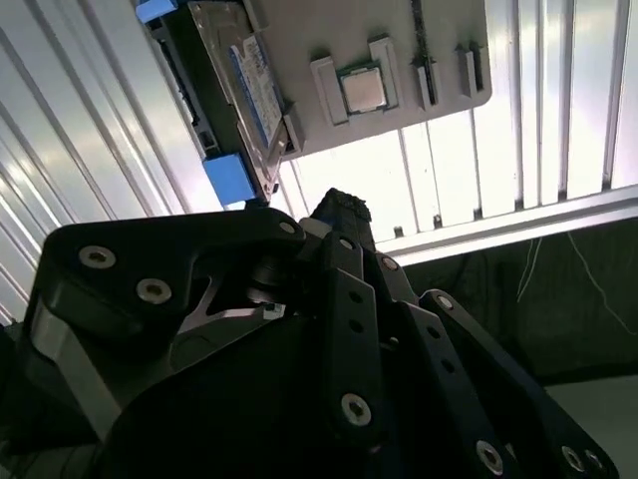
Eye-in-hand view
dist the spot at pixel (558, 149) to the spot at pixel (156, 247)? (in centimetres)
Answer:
around 38.2 centimetres
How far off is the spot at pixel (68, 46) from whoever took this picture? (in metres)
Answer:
around 0.324 metres
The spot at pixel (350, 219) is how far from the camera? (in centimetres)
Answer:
around 14.8 centimetres
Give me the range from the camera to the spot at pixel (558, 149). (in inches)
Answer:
around 14.0 inches
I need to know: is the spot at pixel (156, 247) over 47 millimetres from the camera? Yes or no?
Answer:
yes
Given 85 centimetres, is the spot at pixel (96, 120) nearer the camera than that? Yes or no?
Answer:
yes
